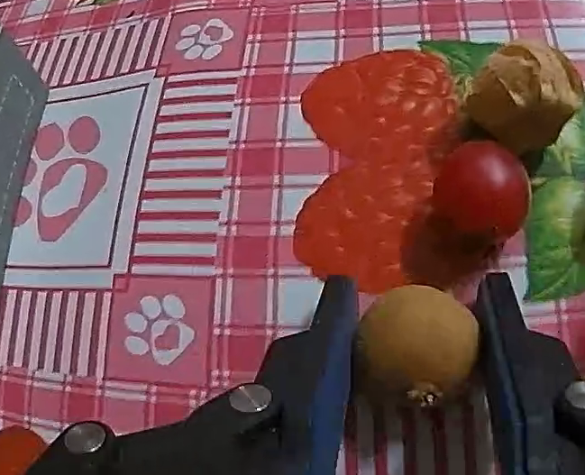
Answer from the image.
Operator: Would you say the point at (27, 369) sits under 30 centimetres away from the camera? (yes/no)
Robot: yes
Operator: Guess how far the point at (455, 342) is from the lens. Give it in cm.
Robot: 10.1 centimetres
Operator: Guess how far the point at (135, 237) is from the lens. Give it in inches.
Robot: 5.9 inches
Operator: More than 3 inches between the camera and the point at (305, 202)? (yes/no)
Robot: yes
